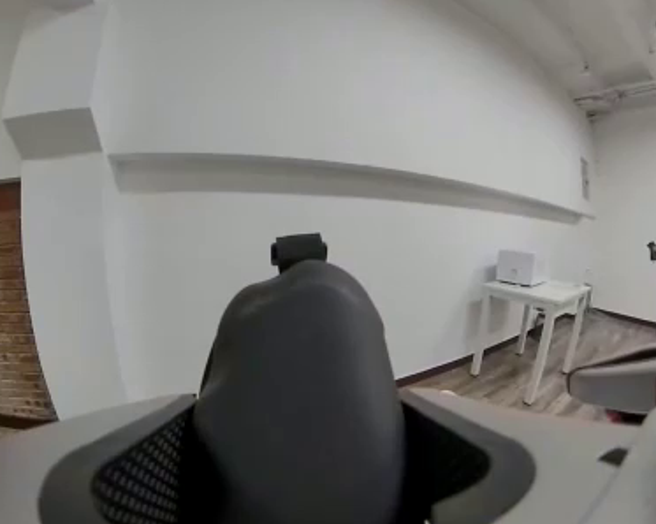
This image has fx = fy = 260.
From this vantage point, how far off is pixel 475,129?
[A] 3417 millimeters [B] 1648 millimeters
B
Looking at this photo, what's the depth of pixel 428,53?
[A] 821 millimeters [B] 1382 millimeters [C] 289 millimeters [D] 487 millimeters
B
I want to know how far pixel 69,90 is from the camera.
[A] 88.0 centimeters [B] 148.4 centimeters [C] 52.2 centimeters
C
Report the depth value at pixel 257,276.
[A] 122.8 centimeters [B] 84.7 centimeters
A
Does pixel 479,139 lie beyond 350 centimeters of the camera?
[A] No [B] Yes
A
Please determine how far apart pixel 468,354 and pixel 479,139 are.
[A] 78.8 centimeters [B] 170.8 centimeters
B
